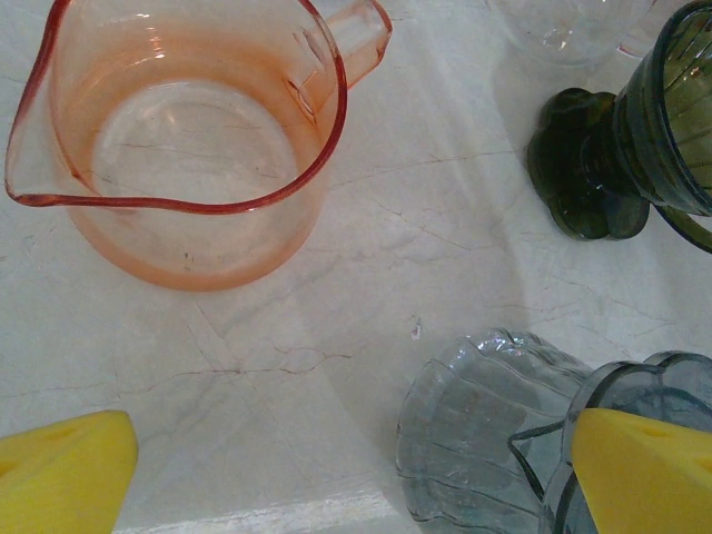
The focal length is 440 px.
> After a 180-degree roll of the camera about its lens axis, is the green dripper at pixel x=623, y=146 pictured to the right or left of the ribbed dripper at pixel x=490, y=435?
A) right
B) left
B
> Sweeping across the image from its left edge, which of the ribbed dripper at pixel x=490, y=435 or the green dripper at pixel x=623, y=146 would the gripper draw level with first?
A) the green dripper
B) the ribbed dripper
B
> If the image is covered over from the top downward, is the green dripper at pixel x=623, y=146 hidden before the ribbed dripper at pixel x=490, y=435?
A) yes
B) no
A
